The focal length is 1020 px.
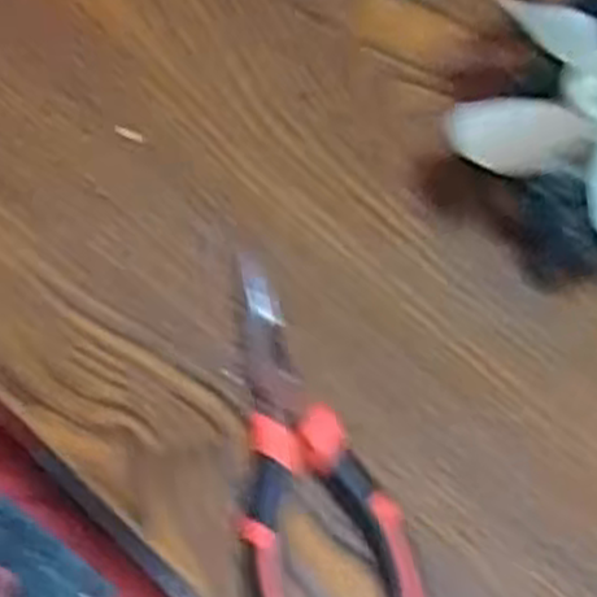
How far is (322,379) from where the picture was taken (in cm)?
36.4

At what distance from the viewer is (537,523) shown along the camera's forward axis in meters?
0.343

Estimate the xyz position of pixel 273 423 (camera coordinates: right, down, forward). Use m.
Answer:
(-0.009, 0.042, 0.338)

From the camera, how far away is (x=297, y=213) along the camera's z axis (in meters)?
0.403

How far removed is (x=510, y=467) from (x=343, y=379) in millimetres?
66

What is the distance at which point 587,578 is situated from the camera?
335 mm

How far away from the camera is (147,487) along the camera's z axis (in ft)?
1.141

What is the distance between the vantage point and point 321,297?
0.386 meters

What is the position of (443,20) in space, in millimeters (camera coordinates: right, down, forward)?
(60, -116, 445)

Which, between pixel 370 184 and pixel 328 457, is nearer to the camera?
pixel 328 457

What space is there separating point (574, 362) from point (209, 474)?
0.456 ft

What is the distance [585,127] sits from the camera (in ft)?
1.153

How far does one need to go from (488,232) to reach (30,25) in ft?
0.704

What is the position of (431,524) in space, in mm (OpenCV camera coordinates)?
(45, 77, 340)

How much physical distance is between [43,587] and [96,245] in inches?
6.76

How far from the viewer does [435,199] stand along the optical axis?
40.7 centimetres

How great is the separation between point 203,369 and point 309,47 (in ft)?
0.516

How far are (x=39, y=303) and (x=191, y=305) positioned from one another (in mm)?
58

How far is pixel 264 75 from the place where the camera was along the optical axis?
17.10 inches
